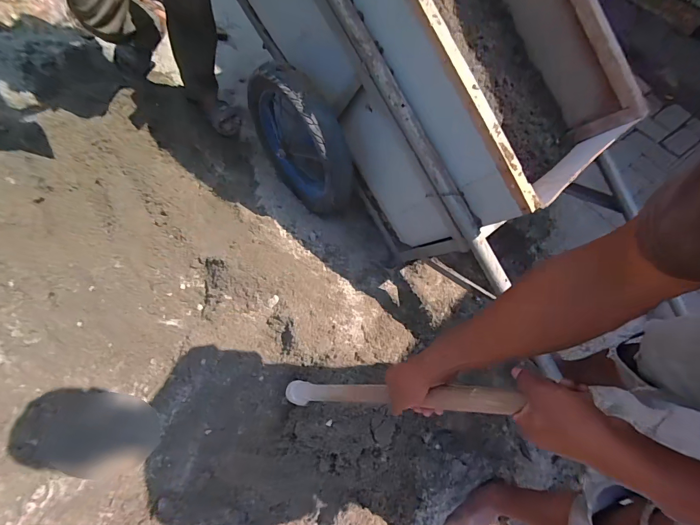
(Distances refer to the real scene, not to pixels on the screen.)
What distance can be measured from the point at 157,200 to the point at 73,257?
0.347 m

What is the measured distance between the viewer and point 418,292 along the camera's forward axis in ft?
3.914

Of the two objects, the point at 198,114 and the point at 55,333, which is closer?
the point at 55,333

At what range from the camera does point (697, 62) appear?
1.560 m

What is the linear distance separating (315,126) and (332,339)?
22.77 inches

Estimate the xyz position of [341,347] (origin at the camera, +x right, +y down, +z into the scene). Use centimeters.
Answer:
(-2.3, 24.0, 104.6)

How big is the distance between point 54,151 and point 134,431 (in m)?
0.957

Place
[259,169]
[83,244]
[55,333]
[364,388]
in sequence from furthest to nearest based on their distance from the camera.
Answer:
1. [259,169]
2. [83,244]
3. [55,333]
4. [364,388]

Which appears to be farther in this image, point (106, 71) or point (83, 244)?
point (106, 71)

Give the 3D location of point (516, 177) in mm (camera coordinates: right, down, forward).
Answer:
(335, -171, 741)

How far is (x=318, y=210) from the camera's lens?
129.0 cm

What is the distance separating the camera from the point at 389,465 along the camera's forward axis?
0.894 metres

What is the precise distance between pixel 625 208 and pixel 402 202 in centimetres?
69.8

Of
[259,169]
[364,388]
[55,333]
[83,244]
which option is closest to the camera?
[364,388]

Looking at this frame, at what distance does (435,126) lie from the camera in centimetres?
94.9

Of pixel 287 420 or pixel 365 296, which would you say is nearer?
pixel 287 420

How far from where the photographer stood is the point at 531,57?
1.012 metres

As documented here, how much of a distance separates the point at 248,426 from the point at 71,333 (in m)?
0.477

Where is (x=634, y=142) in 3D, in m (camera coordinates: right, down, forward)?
(1.177, -0.494, 1.524)

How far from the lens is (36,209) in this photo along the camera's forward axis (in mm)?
1074

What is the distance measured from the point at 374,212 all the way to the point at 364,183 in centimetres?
10.2

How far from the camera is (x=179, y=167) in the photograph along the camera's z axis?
1.399 meters

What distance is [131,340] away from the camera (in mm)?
943
